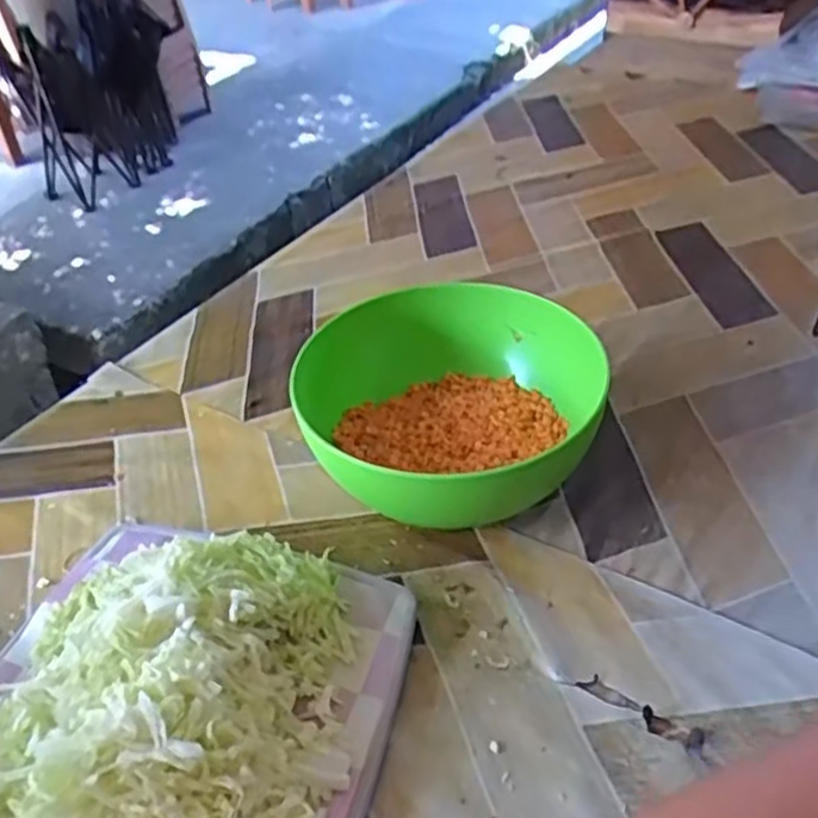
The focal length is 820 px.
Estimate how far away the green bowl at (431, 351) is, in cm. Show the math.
Edge pixels: (289, 400), (607, 400)
Actual size: about 19.9 cm
Size in pixels = 607 - 289 = 318 px
Depth = focal length * actual size / size in pixels = 820 * 19.9 / 318 = 51.3 cm
